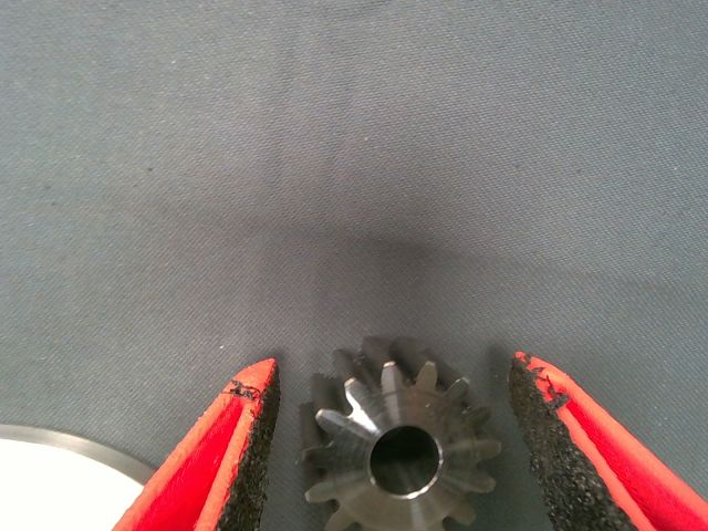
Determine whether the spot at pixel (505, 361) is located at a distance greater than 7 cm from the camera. yes
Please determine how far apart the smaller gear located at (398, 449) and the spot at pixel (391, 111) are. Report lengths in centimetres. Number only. 8.5
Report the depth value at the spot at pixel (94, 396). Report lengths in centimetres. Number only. 10.5
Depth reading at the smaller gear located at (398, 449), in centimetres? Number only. 9.0
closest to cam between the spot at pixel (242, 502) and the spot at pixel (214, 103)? spot at pixel (242, 502)
